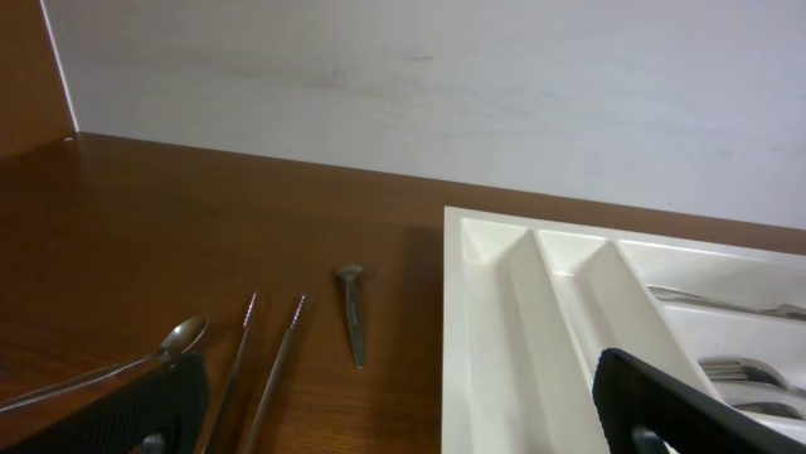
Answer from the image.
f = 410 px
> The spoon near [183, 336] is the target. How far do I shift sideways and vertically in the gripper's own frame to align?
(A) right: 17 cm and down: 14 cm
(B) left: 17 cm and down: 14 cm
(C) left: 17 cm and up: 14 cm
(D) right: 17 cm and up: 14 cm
(B)
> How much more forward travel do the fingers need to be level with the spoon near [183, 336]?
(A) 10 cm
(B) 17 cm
(B)
